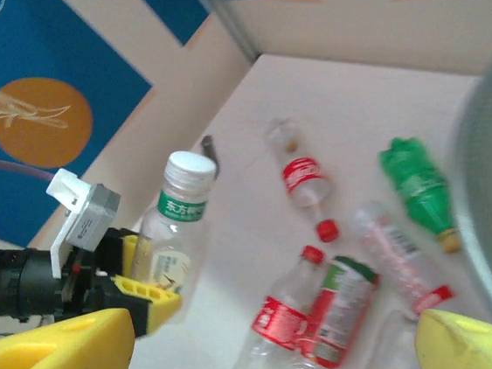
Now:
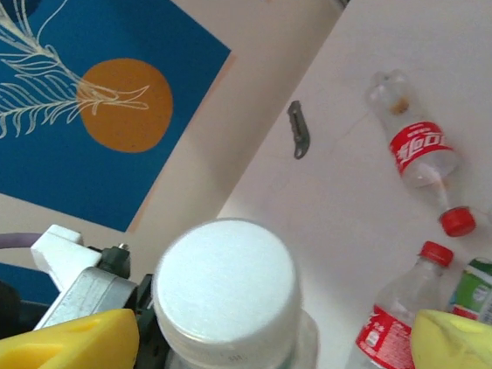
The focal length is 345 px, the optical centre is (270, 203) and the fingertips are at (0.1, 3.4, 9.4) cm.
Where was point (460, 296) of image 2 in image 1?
[326, 281]
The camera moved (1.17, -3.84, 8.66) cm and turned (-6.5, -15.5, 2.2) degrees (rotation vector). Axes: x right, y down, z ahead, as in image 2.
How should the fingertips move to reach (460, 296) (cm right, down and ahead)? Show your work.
In image 1: (326, 281)
Lens distortion: small
Corrected for the turn = (326, 281) rotated by (6.5, 15.5, -2.2) degrees = (429, 241)
Parallax in y = 241 - 296 = -55 px
Pixels from centre = 241 - 203 = 38 px
Depth = (focal length * move down - pixels from centre * move ahead) / parallax = (345 * (-3.84) - 38 * 8.66) / (-55) = (-1324.8 - 329.08) / (-55) = -1653.88 / (-55) = 30.1 cm
Right of the camera ~ 16.9 cm
Down from the camera ~ 8.2 cm
Offset = (right, down, depth) - fingertips = (16.9, 8.2, 30.1) - (0.1, 3.4, 9.4) = (16.8, 4.8, 20.7) cm
Is that point where the fingertips would close? no
